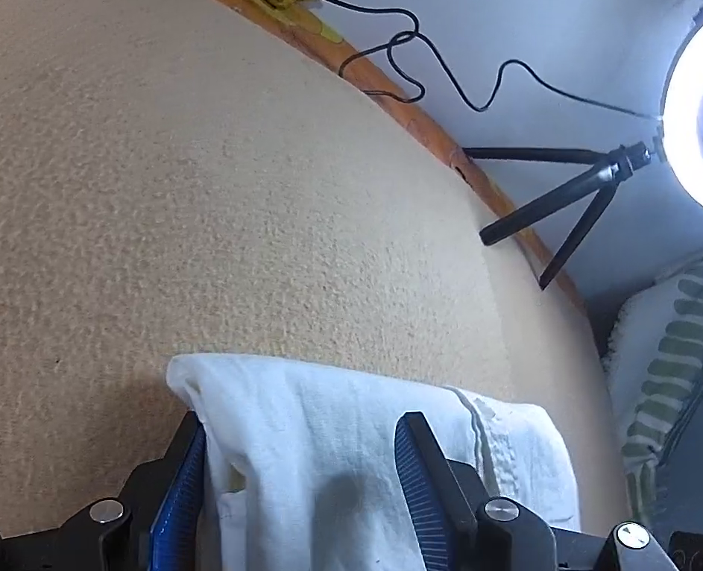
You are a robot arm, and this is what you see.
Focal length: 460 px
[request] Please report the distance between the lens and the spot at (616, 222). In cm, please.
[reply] The distance from the camera to the spot at (616, 222) is 63.7cm.
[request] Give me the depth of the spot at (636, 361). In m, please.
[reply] Seen from the camera, the spot at (636, 361) lies at a depth of 0.754m.
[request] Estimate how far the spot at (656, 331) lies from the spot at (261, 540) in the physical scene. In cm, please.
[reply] distance from the spot at (261, 540) to the spot at (656, 331) is roughly 89.3cm
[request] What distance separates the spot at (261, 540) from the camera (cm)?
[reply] The z-distance from the camera to the spot at (261, 540) is 9.4cm.
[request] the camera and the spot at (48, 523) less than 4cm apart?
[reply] no
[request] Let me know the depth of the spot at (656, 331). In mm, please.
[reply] The distance between the lens and the spot at (656, 331) is 743mm.
